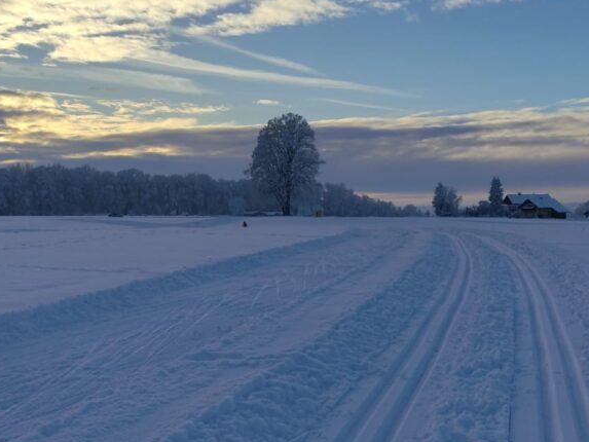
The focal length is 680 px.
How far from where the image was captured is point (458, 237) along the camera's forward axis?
3756cm

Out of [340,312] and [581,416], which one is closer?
[581,416]

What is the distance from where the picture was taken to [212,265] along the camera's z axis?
19767 millimetres

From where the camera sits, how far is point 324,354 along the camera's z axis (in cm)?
955

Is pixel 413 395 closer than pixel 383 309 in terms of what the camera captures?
Yes

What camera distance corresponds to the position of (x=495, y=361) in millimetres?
9163

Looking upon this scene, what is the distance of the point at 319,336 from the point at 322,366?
1.48 metres

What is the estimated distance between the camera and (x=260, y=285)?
55.1 ft

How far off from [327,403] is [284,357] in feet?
5.63

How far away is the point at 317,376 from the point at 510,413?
248cm

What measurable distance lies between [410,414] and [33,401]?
4087mm

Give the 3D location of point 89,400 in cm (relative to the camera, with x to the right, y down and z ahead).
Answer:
(-225, 197, 740)

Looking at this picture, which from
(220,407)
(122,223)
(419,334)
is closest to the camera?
(220,407)

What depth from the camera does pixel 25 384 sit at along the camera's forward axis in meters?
8.01

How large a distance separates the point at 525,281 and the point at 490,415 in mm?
11811

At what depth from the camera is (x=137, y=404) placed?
23.9 feet

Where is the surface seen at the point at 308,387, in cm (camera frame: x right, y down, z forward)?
(17, 201, 814)

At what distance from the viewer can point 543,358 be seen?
9.50 m

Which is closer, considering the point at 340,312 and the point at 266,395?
the point at 266,395

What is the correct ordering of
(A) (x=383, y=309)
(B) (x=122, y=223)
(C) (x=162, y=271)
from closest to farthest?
(A) (x=383, y=309), (C) (x=162, y=271), (B) (x=122, y=223)

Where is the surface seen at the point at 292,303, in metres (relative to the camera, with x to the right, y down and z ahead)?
(-0.04, 1.71, 13.92)

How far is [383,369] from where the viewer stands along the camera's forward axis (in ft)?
29.4

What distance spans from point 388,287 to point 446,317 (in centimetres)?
342
